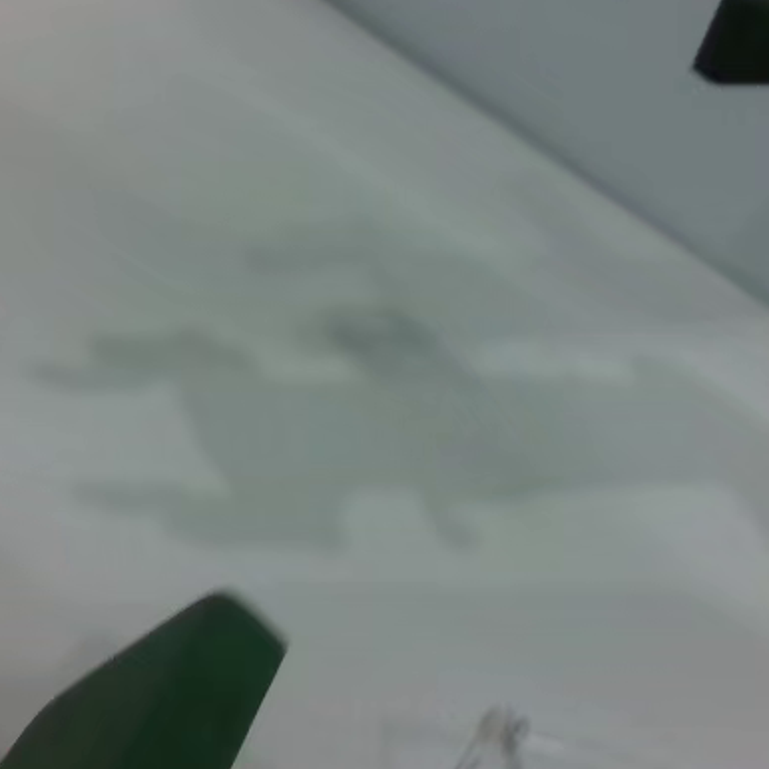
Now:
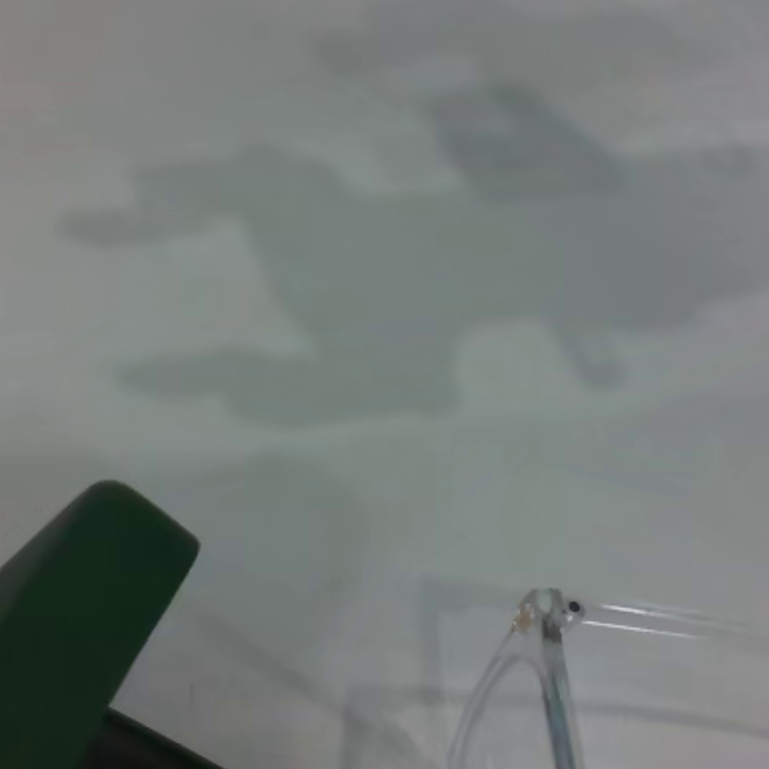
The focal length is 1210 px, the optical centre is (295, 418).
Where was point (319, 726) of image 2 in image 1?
out of view
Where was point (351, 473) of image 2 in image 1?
[318, 631]
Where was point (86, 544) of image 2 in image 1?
[215, 637]
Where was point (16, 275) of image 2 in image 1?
[50, 450]
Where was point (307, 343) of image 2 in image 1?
[279, 524]
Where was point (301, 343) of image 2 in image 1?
[274, 524]
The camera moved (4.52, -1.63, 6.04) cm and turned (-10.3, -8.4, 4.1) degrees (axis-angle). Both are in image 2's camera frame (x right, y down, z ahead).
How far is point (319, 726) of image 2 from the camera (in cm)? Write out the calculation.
In image 1: out of view, so can't triangulate
Depth ≈ 23.6 cm
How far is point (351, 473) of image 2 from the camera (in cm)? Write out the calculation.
In image 1: (318, 631)
Lens distortion: small
Without the rotation = (318, 631) rotated by (10.3, 8.4, -4.1) degrees = (503, 404)
Shift in x = 503 − 351 = 152 px
Pixels from centre = 503 − 295 = 208 px
Depth = (focal length × move right − pixels from centre × move ahead) / shift = (1210 × 4.52 − 208 × 6.04) / 152 = (5469.2 − 1256.32) / 152 = 4212.88 / 152 = 27.7 cm
